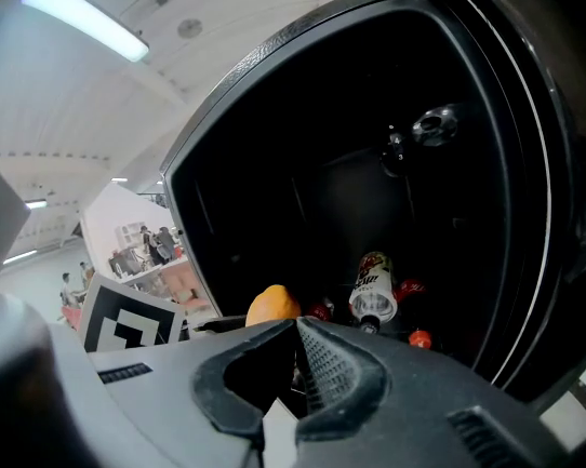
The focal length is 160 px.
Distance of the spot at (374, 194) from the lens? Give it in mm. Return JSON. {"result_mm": 367}
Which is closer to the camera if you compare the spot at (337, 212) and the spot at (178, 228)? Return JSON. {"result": "spot at (178, 228)"}
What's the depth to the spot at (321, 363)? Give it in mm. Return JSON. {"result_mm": 77}
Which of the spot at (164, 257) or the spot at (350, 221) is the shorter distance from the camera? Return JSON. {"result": "spot at (350, 221)"}
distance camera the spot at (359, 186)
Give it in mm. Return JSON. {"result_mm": 383}
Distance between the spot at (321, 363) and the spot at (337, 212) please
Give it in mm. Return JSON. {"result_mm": 398}
